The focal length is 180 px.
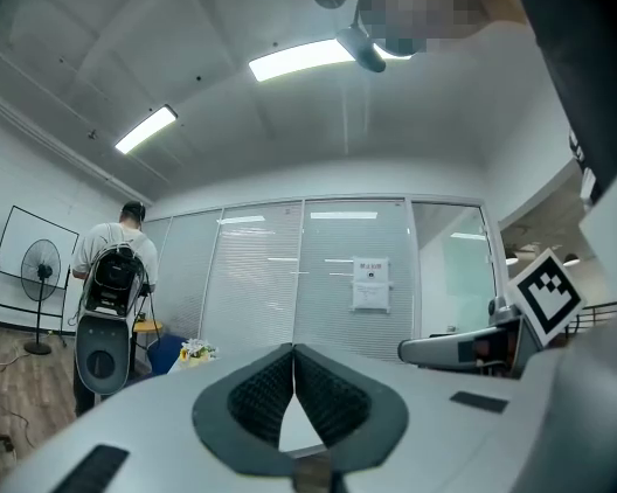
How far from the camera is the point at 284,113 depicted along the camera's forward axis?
92.56 inches

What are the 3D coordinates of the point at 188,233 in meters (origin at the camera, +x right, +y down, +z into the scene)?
(-1.921, -0.236, 2.481)

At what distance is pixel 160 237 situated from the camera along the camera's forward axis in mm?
2671

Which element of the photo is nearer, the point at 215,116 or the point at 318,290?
the point at 318,290

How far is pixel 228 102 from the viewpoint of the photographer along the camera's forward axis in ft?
7.03

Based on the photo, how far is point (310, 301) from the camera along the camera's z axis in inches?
68.69

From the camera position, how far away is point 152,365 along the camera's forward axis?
1.15m

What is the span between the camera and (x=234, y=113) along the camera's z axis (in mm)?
2328

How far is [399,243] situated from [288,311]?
135.7 centimetres

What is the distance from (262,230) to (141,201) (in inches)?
124.12

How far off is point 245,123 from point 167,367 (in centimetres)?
346.4

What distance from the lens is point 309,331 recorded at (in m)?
1.65

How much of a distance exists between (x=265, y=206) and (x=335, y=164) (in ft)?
3.57

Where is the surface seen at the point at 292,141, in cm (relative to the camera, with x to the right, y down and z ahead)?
(-22.6, -165.6, 256.8)

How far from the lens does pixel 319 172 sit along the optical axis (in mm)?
2258

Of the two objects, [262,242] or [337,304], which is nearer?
[337,304]

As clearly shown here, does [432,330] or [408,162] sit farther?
[408,162]
